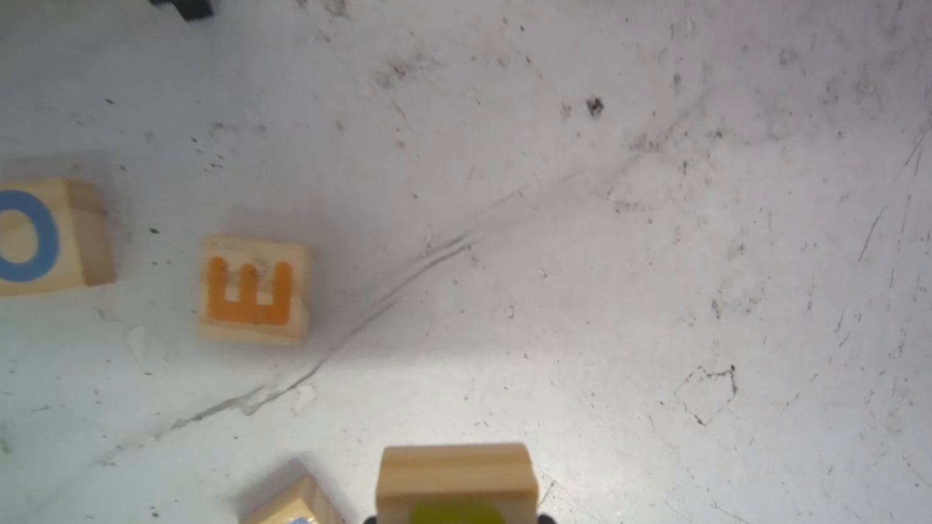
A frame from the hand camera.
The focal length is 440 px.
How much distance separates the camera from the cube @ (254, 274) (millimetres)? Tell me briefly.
The camera sees the cube @ (254, 274) at a depth of 132 millimetres.

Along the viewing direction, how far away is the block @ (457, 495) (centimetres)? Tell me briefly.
The range from the camera to the block @ (457, 495) is 8.0 centimetres.

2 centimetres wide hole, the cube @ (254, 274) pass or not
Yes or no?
no

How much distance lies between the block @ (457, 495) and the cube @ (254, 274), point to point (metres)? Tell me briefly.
The distance from the block @ (457, 495) to the cube @ (254, 274) is 0.090 metres.

